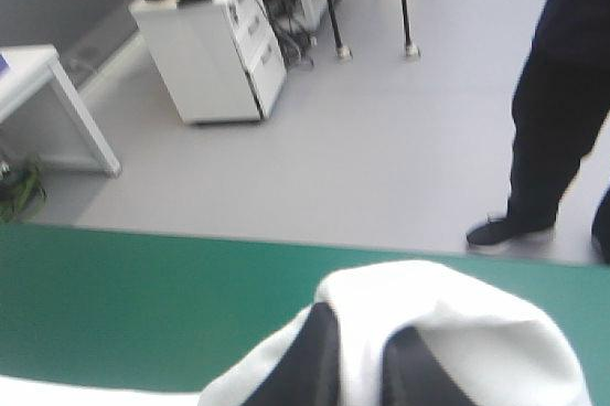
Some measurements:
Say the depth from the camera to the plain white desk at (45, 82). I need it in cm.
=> About 199.4cm.
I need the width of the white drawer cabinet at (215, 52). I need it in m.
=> About 0.533m.
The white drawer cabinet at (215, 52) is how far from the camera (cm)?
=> About 224.5cm.
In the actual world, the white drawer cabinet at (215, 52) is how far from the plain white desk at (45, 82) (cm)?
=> About 63.1cm.
